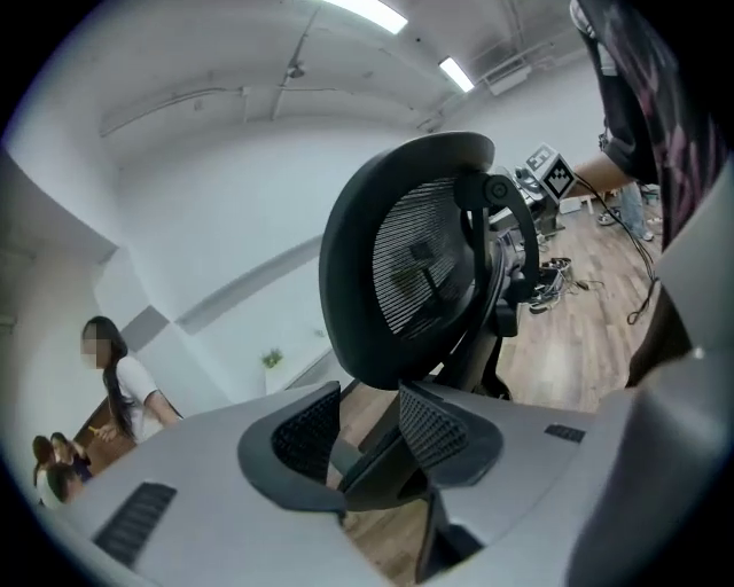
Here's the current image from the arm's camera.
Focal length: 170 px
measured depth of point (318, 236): 61.4 in
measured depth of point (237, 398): 43.4 in
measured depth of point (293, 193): 56.9 in
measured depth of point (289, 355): 53.6 in
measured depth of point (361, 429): 50.4 in
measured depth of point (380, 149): 86.9 in
